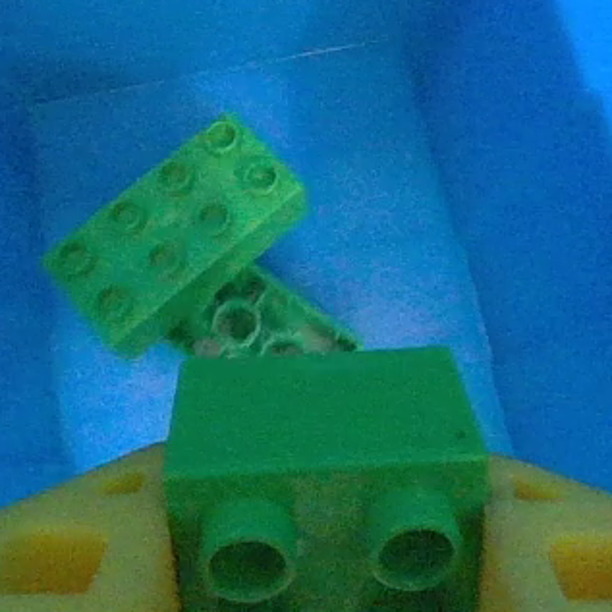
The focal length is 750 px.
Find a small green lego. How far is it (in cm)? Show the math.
Location: (329, 485)
Edge pixels: (168, 516), (481, 516)
Span in pixels = 481 - 168 = 313 px
Physical span ≈ 3.1 cm
Distance = focal length * physical span / span in pixels = 750 * 3.1 / 313 = 7.4 cm
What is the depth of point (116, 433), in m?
0.214
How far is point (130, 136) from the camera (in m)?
0.239
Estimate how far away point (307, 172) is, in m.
0.238
